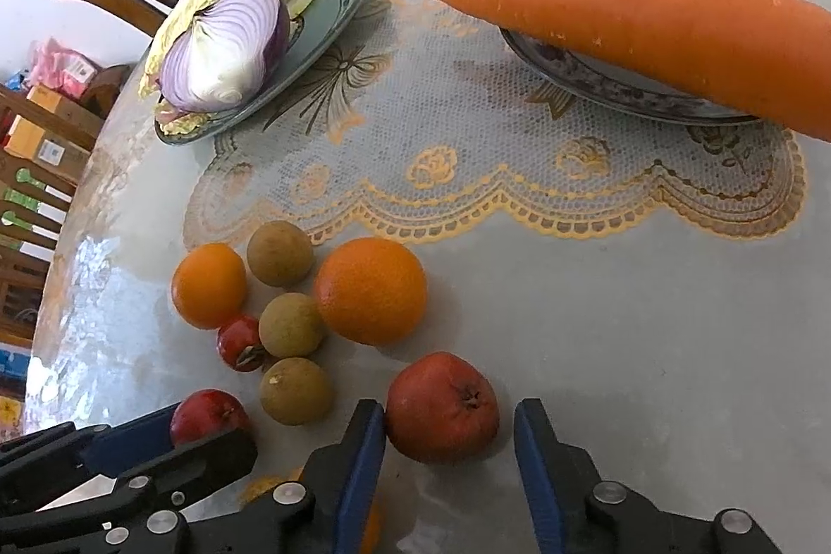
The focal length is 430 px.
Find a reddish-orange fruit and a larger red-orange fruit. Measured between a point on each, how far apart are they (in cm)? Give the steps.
Reddish-orange fruit: pixel (369, 289), depth ≈ 12.4 cm
Larger red-orange fruit: pixel (443, 416), depth ≈ 10.9 cm
Offset in the image plane ≈ 4.0 cm
Depth offset = 12.4 − 10.9 = 1.5 cm
Straight-line distance = √(offset in the image plane² + depth offset²) = √(4.0² + 1.5²) = 4.3 cm
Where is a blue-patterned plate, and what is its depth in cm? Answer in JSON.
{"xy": [627, 91], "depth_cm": 14.1}
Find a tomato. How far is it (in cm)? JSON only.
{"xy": [239, 347], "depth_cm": 14.9}
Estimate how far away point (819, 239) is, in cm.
11.1
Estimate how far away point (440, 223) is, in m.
0.158
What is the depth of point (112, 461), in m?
0.121
